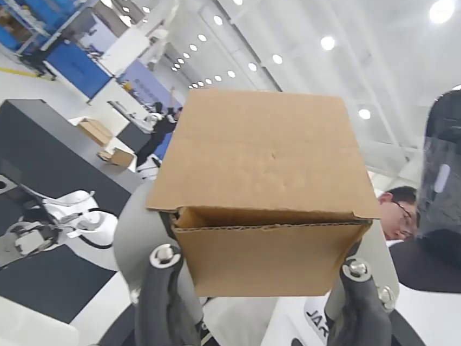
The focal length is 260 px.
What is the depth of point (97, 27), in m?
5.688
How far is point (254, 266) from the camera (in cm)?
11.5
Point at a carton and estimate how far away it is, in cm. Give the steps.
Location: (260, 168)
Opposite edges: (150, 193), (374, 193)
Size in the image = 374 − 150 = 224 px
Real size ≈ 8.4 cm
Depth = focal length × real size ÷ size in the image = 260 × 8.4 ÷ 224 = 9.8 cm
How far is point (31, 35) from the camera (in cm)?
454.6
